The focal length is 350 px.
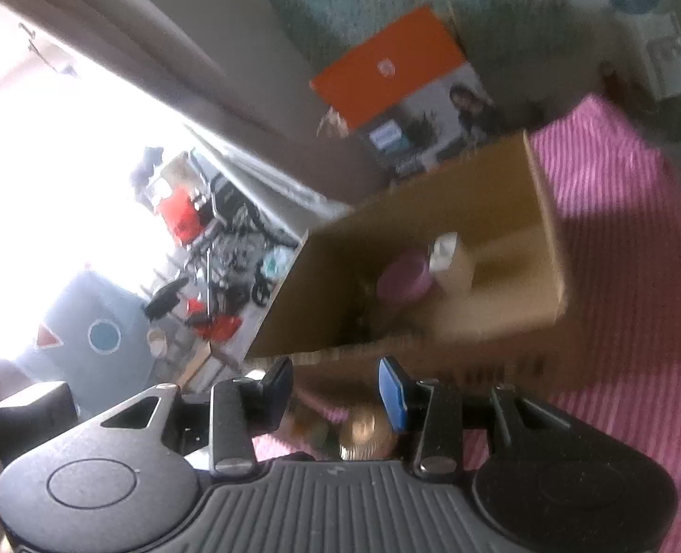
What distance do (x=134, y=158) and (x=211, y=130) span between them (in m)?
1.013

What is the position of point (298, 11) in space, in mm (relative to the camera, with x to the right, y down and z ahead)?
(-192, -1259, 1300)

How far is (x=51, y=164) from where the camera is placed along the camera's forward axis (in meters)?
1.633

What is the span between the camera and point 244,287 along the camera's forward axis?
2017mm

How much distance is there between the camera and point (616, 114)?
0.338m

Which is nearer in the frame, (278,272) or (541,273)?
(541,273)

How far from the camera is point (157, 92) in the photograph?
1023 millimetres

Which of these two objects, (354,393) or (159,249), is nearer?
(354,393)

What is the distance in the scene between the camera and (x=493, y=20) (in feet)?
3.476

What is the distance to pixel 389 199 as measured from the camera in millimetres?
385

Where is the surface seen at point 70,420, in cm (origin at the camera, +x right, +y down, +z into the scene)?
(-18.0, 9.6, 16.7)

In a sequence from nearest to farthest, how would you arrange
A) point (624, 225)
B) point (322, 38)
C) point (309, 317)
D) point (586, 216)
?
point (624, 225)
point (586, 216)
point (309, 317)
point (322, 38)

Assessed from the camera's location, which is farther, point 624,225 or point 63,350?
point 63,350

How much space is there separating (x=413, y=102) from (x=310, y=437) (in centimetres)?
92.6

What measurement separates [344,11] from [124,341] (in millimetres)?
2154

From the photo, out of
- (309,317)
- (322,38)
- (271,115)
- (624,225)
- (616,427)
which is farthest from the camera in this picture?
(322,38)

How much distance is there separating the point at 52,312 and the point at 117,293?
1.507 feet

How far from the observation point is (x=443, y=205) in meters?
0.365

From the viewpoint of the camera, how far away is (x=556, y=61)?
106.6cm

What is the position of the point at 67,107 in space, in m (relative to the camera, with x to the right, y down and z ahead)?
(-1.950, -1.229, 1.716)

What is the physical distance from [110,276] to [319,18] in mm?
1860

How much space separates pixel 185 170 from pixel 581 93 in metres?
2.451

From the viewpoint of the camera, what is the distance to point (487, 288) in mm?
337
